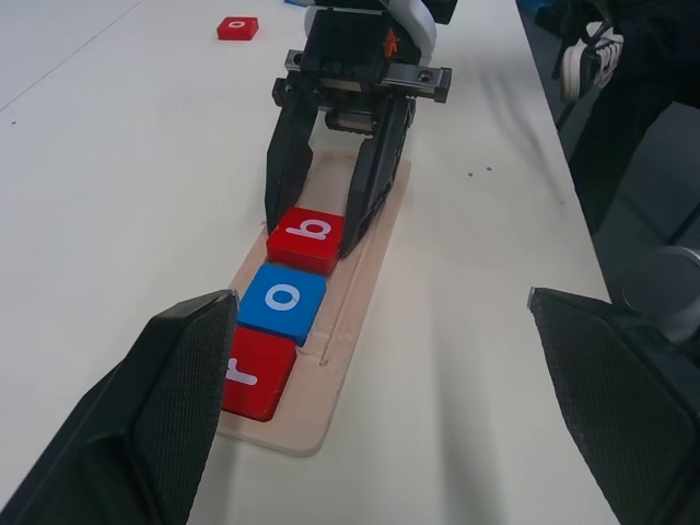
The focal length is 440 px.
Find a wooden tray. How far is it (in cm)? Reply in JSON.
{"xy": [298, 429], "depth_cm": 14.7}
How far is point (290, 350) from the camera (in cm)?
16.1
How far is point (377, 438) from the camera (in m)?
0.152
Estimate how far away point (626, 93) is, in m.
0.882
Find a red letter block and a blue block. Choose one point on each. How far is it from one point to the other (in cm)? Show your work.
Red letter block: at (304, 241), depth: about 19.3 cm
Blue block: at (280, 303), depth: about 17.4 cm
Gap across the image: about 2.7 cm
Depth gap = 19.3 - 17.4 = 1.9 cm
Total distance = sqrt(gap across the image^2 + depth gap^2) = sqrt(2.7^2 + 1.9^2) = 3.3 cm
